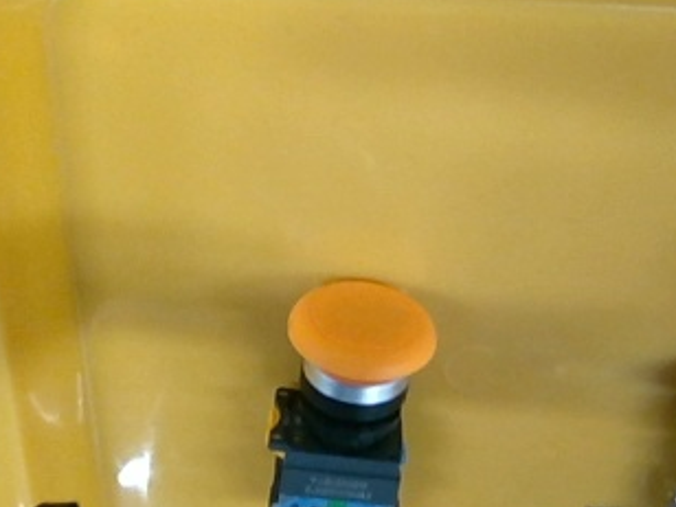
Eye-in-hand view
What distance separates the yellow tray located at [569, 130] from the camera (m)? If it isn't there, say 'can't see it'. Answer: Around 0.218 meters
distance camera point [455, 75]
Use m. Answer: Around 0.213 meters
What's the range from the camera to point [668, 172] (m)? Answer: Around 0.222 meters
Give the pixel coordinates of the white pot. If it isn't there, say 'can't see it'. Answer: can't see it
